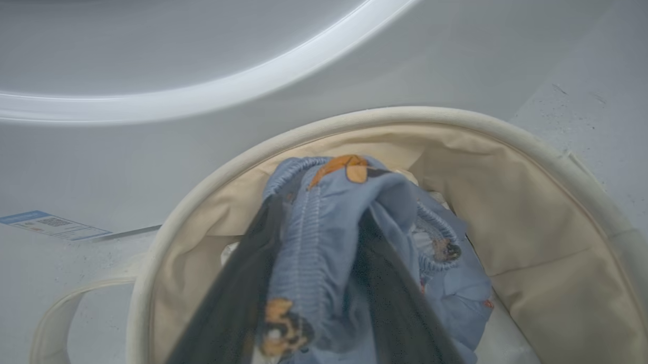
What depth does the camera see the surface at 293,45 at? 16.6 cm
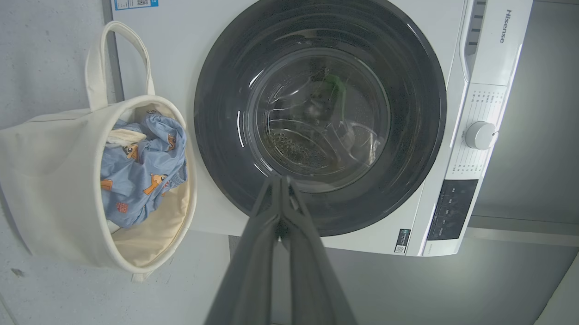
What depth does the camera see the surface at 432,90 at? 41.0 cm
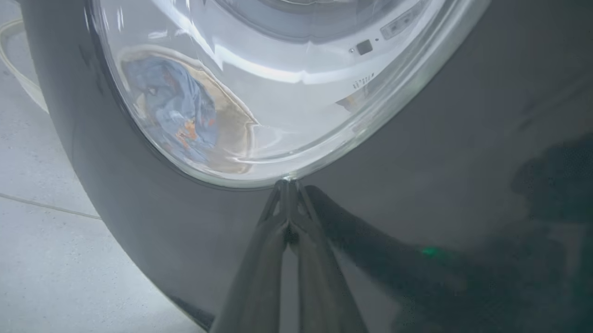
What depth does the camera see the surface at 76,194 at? 43.5 cm
